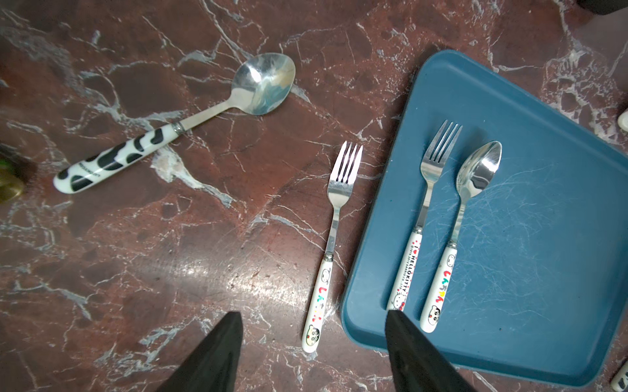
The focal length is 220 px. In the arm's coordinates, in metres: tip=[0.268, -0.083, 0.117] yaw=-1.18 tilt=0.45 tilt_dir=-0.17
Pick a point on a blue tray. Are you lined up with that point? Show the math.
Blue tray: at (537, 293)
Spot straight below the gripper: (284, 245)
Error right in the picture ≈ 0.291 m
Error up in the picture ≈ -0.072 m
Picture right, in the arm's axes = (cos(yaw), sin(yaw)) = (cos(-1.18), sin(-1.18)) = (0.381, -0.925)
Picture up, in the arm's axes = (-sin(yaw), cos(yaw)) = (0.925, 0.381)
Move = error right × picture right + error up × picture up = 0.291 × (0.381, -0.925) + (-0.072) × (0.925, 0.381) = (0.044, -0.297) m
Target = tip + move = (0.268, -0.083) + (0.044, -0.297) = (0.312, -0.380) m
Distance to move = √(0.044² + (-0.297)²) = 0.300 m
Lined up (within 0.02 m)? 0.300 ≥ 0.02, so no
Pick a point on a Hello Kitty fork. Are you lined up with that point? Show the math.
Hello Kitty fork: at (343, 176)
Spot straight below the gripper: (284, 245)
Error right in the picture ≈ 0.053 m
Error up in the picture ≈ 0.056 m
Picture right, in the arm's axes = (cos(yaw), sin(yaw)) = (cos(-1.18), sin(-1.18)) = (0.381, -0.925)
Picture up, in the arm's axes = (-sin(yaw), cos(yaw)) = (0.925, 0.381)
Move = error right × picture right + error up × picture up = 0.053 × (0.381, -0.925) + 0.056 × (0.925, 0.381) = (0.072, -0.028) m
Target = tip + move = (0.268, -0.083) + (0.072, -0.028) = (0.340, -0.111) m
Distance to move = √(0.072² + (-0.028)²) = 0.077 m
Lined up (within 0.02 m)? 0.077 ≥ 0.02, so no
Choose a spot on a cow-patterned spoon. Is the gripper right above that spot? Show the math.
Cow-patterned spoon: at (262, 82)
Spot straight below the gripper: (284, 245)
Error right in the picture ≈ -0.016 m
Error up in the picture ≈ 0.118 m
Picture right, in the arm's axes = (cos(yaw), sin(yaw)) = (cos(-1.18), sin(-1.18)) = (0.381, -0.925)
Picture up, in the arm's axes = (-sin(yaw), cos(yaw)) = (0.925, 0.381)
Move = error right × picture right + error up × picture up = -0.016 × (0.381, -0.925) + 0.118 × (0.925, 0.381) = (0.103, 0.060) m
Target = tip + move = (0.268, -0.083) + (0.103, 0.060) = (0.371, -0.023) m
Distance to move = √(0.103² + 0.060²) = 0.119 m
Lined up (within 0.02 m)? 0.119 ≥ 0.02, so no
